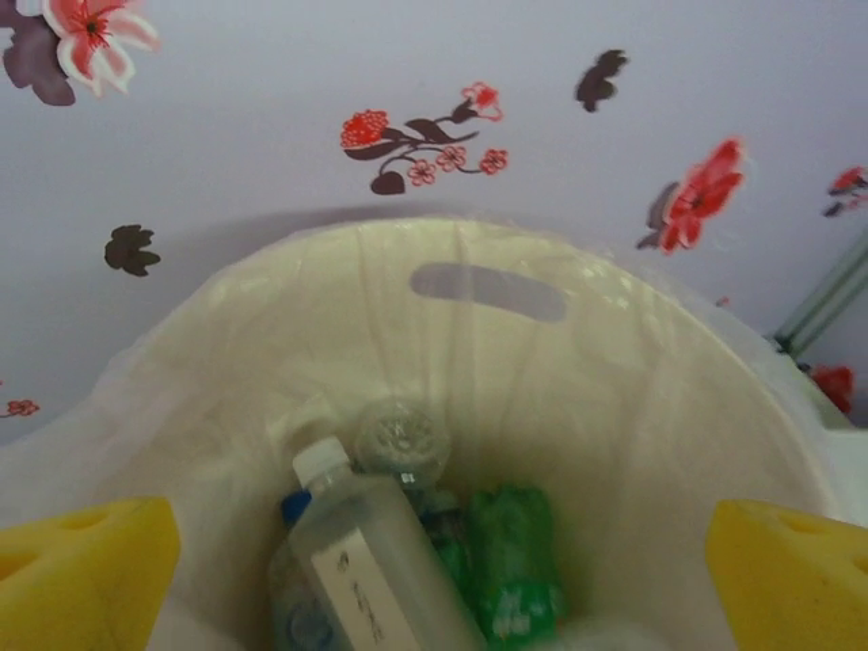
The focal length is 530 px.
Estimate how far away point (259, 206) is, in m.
0.354
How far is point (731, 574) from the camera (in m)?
0.084
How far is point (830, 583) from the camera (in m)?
0.063
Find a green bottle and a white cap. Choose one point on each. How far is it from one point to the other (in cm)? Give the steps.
Green bottle: pixel (520, 604), depth ≈ 32.7 cm
White cap: pixel (320, 457), depth ≈ 30.8 cm
Offset in the image plane ≈ 15.3 cm
Depth offset = 32.7 − 30.8 = 1.9 cm
Distance = √(offset in the image plane² + depth offset²) = √(15.3² + 1.9²) = 15.4 cm
